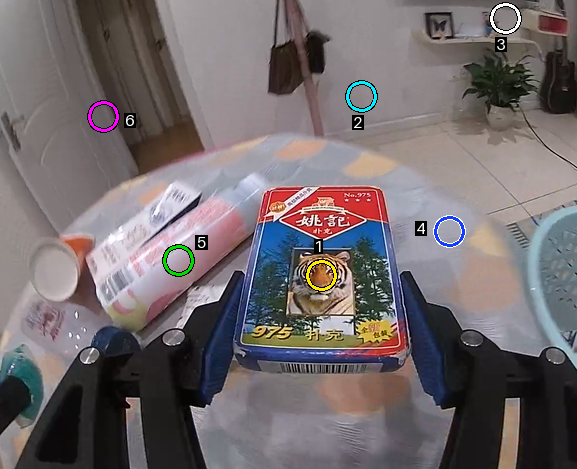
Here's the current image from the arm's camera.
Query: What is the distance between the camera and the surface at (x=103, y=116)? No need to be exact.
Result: About 186 cm.
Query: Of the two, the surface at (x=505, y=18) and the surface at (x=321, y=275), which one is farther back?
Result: The surface at (x=505, y=18).
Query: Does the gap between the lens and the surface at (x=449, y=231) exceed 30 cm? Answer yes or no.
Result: No.
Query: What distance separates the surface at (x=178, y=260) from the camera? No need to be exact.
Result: About 21 cm.
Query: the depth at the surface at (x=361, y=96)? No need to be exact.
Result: About 162 cm.
